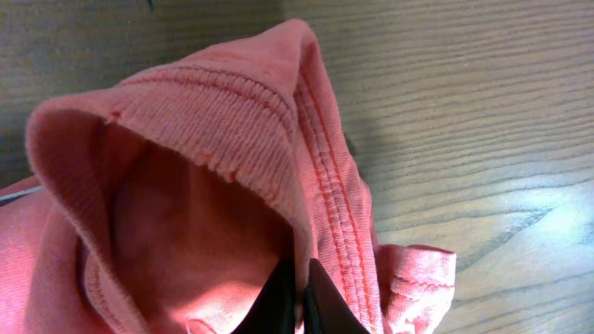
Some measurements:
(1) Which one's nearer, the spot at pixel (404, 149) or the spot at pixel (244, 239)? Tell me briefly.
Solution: The spot at pixel (244, 239).
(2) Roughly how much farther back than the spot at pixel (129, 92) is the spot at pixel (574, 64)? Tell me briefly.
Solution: Close to 11.0 cm.
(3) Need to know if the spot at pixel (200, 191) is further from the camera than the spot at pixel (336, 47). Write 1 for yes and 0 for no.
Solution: 0
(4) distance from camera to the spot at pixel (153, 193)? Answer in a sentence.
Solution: It's about 10.3 cm away.
